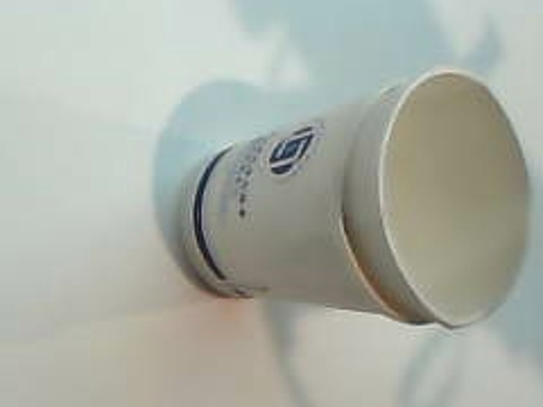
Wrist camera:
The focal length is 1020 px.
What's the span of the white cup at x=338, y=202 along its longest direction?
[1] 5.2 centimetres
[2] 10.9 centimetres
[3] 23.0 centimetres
2
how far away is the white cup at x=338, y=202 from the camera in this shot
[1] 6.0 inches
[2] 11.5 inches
2
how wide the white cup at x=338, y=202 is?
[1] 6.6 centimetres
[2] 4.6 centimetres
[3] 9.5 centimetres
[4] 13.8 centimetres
1
